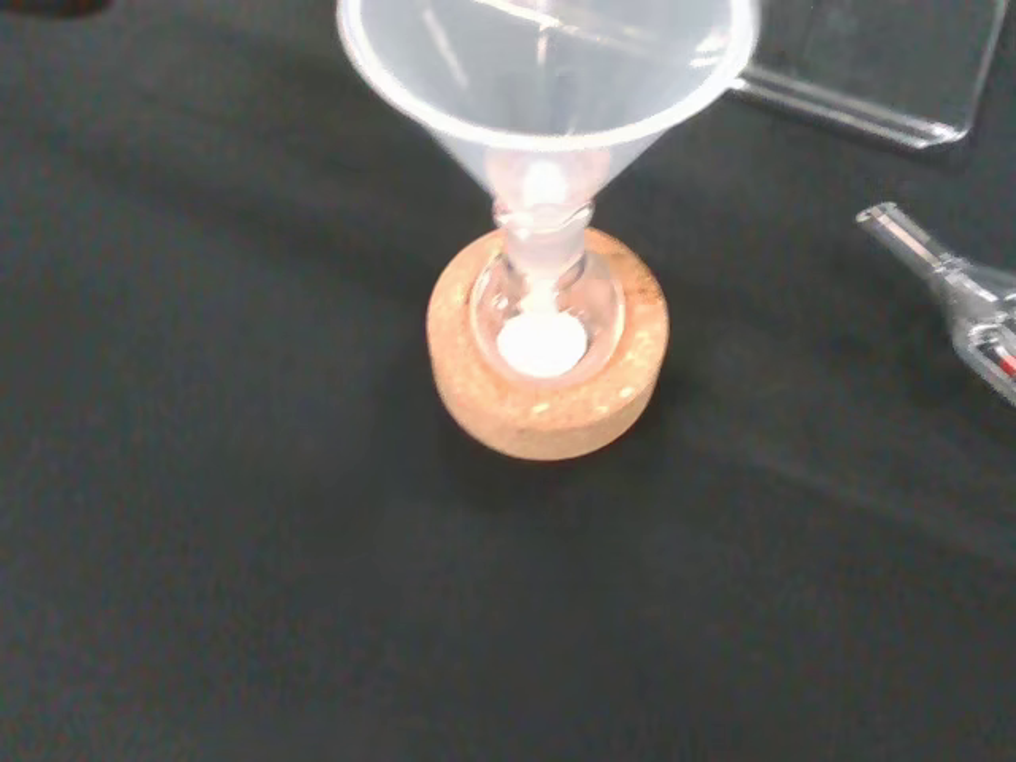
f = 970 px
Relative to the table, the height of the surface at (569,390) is 29 mm.
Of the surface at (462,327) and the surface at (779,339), the surface at (462,327) is higher.
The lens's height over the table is 308 mm.
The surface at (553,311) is 40 mm above the table.
